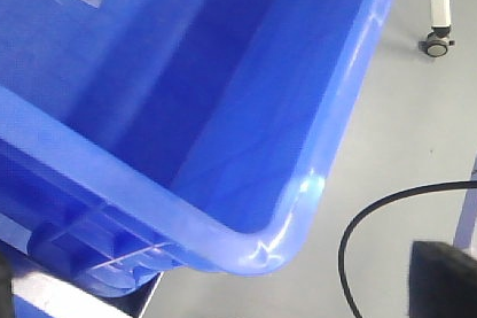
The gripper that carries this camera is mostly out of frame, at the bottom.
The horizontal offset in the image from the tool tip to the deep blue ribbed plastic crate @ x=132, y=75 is 4.4 cm to the left.
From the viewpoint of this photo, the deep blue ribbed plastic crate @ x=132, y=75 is 36.2 cm away.
